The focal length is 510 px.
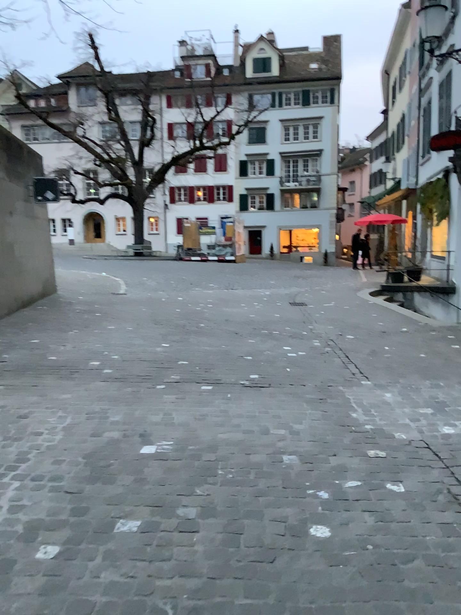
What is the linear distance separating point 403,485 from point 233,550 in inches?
44.7

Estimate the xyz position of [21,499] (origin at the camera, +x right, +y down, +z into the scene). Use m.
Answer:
(-1.05, 1.00, 2.56)

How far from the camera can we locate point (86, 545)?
2189 mm

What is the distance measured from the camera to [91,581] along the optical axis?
1964mm

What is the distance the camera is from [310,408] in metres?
4.07

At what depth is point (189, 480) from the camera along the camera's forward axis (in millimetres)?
2807

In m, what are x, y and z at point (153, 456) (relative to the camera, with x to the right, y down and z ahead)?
(-0.46, 0.95, 3.11)

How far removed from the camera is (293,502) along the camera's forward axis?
8.55 feet

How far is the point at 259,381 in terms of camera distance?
15.7 feet

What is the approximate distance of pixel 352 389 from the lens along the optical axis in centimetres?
459

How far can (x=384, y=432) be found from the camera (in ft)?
11.7

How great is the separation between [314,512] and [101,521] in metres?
1.03

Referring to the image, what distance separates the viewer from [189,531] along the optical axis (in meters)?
2.31

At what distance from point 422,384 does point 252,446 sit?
2.18 meters

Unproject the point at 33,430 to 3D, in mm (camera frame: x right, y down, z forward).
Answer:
(-1352, 892, 3512)

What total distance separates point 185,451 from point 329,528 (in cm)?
111
